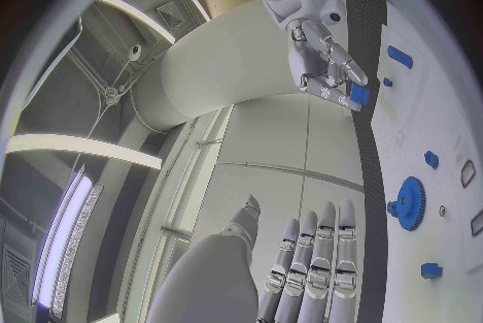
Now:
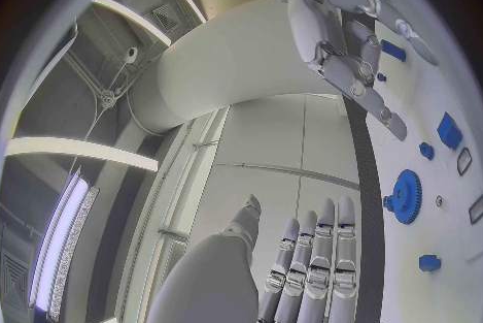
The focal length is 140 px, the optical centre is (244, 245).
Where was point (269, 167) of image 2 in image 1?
[272, 167]
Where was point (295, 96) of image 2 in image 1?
[299, 96]
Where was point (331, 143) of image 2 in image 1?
[334, 144]
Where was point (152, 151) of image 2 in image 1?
[156, 148]
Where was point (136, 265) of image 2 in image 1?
[138, 262]
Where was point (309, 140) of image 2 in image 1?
[313, 141]
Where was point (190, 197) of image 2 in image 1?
[192, 195]
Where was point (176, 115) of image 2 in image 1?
[180, 112]
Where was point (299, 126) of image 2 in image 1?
[303, 126]
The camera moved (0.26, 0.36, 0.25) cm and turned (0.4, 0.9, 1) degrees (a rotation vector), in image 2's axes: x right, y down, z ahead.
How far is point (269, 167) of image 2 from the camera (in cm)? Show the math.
Match in image 1: (272, 167)
Lens distortion: too large to triangulate
Estimated depth ≈ 109.6 cm
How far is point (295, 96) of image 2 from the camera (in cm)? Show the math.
Match in image 1: (299, 96)
Lens distortion: too large to triangulate
Estimated depth ≈ 116.5 cm
